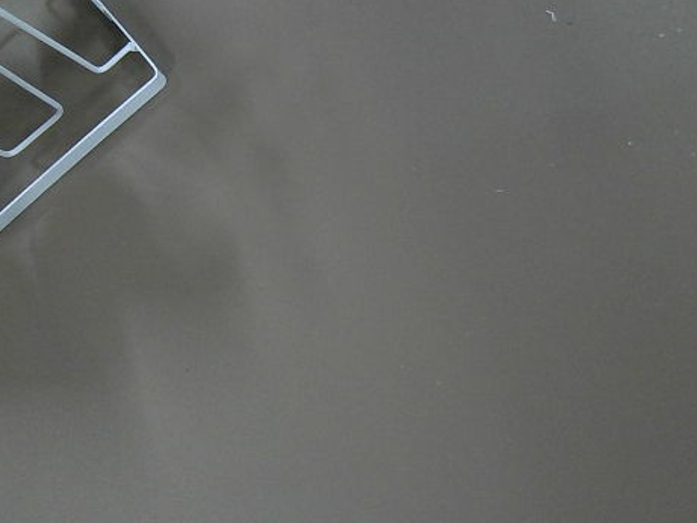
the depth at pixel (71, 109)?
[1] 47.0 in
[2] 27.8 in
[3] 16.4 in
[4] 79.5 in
3
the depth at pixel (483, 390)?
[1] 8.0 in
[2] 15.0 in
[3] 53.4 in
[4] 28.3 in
2
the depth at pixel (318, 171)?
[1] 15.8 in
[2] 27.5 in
1
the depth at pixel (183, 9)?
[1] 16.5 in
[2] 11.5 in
1
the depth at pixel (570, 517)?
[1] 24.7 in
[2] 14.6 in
2
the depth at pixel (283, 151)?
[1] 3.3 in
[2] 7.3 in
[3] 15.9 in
3
